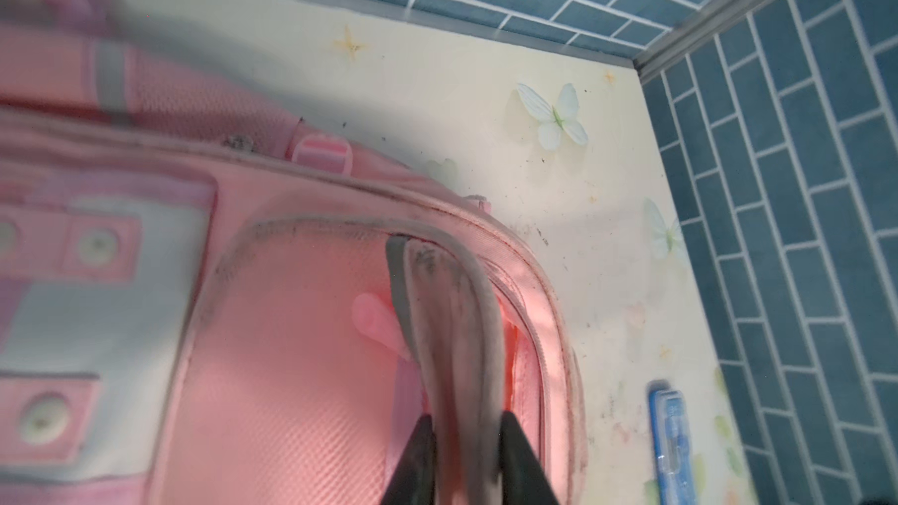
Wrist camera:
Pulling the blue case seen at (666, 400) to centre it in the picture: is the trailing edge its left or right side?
Right.
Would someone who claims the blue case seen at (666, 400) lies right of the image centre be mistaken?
No.
